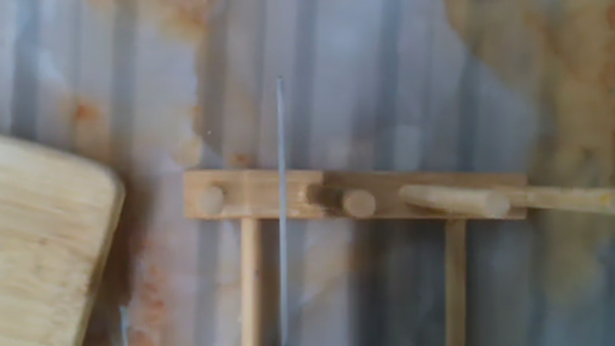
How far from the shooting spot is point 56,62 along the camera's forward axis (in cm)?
29.4

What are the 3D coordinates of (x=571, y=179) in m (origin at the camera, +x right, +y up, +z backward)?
(0.128, -0.003, -0.333)

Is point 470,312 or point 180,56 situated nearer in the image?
point 180,56

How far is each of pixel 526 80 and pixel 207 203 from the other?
163 mm

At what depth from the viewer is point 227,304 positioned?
0.31 meters

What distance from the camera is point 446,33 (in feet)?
1.06

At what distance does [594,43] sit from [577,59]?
1.2 centimetres

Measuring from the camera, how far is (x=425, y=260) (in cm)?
32.1

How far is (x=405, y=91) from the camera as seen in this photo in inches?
12.59

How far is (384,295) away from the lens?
318mm

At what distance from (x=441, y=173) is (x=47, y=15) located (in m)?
0.19

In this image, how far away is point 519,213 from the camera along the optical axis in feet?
1.04

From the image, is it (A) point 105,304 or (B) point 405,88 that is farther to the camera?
(B) point 405,88

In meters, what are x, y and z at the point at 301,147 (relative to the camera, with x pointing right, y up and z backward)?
(-0.003, 0.012, -0.312)

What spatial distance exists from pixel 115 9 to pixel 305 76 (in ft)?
0.29

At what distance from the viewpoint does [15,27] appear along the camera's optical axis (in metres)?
0.29

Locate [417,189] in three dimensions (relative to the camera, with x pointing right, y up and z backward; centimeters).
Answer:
(4.6, -0.7, -28.2)

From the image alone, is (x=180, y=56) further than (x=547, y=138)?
No

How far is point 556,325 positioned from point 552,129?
9.5 cm

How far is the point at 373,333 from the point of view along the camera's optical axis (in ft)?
1.04

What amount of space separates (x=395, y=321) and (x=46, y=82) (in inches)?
7.46
